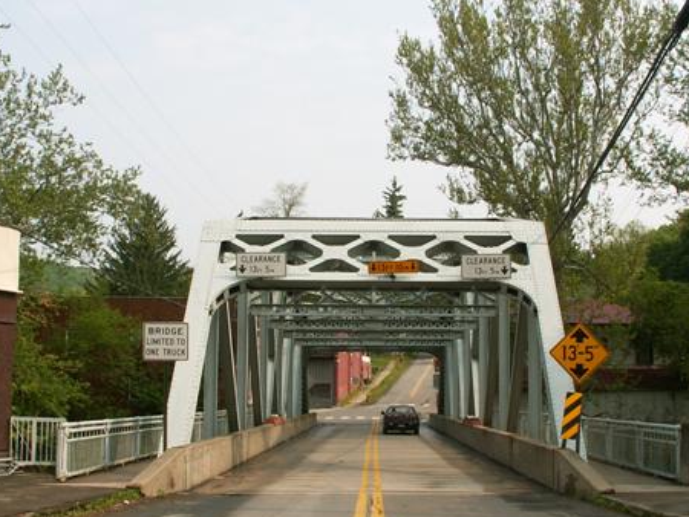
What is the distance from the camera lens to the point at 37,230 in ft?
104

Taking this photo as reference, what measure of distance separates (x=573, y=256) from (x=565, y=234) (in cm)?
105

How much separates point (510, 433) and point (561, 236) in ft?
35.5

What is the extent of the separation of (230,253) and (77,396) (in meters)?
6.61

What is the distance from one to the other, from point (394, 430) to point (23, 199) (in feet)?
89.0

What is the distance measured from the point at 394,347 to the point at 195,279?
40.0 metres

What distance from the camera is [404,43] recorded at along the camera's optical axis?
117 ft

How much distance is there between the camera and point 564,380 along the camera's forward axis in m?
22.3

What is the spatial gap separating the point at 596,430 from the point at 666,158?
866cm

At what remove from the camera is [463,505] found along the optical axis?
16.1 m

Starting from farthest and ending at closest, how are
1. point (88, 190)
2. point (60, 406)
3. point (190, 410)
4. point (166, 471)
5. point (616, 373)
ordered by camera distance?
point (616, 373) > point (88, 190) > point (60, 406) > point (190, 410) > point (166, 471)

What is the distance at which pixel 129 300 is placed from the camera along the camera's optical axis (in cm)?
3833

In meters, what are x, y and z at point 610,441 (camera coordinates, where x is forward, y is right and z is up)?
(24.19, 6.22, -4.29)

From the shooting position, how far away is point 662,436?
62.6 feet

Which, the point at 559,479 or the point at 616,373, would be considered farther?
the point at 616,373

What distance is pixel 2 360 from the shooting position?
20235mm

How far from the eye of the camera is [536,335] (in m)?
26.9

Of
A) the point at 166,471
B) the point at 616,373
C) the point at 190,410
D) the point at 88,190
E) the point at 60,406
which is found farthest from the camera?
the point at 616,373

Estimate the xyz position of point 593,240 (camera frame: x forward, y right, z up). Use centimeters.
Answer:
(3739, 903, 64)

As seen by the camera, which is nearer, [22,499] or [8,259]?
[22,499]

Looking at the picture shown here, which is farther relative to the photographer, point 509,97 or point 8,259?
point 509,97

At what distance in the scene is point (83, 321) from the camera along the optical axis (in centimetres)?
3271

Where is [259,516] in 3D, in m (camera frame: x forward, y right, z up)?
(14.30, -1.16, -3.52)
